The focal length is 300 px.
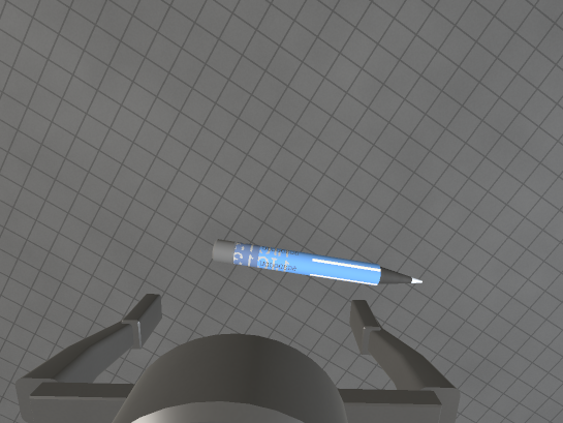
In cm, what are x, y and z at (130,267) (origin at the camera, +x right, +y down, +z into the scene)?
(-7.5, 2.8, 15.2)

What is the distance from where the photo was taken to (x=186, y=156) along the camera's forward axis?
0.141 meters

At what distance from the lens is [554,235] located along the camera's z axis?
145mm

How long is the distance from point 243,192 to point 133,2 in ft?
0.296

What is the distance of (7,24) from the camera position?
0.131 m

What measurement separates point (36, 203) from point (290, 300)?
0.429ft

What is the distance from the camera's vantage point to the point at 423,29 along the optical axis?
12.8cm

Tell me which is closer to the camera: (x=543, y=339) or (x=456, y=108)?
(x=456, y=108)

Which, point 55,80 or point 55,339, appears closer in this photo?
point 55,80

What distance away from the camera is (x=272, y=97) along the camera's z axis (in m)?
0.135

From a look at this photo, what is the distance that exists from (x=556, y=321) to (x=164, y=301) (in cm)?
20.2

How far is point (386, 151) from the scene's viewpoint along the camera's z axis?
0.454ft

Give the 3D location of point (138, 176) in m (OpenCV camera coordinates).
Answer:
(-0.066, -0.016, 0.143)

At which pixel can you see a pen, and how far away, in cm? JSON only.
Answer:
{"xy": [306, 264], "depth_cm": 14.0}

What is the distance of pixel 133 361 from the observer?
0.536ft

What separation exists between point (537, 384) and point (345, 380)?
105 mm

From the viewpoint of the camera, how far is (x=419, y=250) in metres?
0.148
